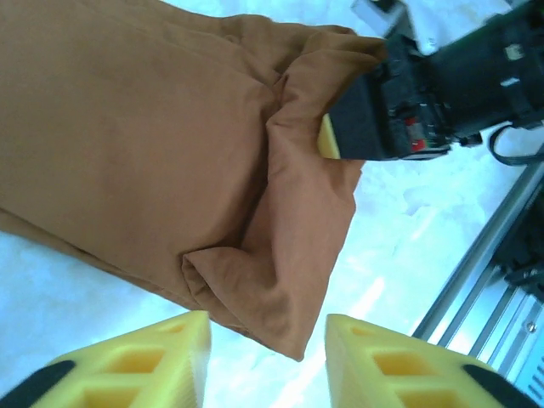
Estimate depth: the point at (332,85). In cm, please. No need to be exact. 25 cm
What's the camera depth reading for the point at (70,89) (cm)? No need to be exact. 29 cm
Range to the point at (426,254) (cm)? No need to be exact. 33 cm
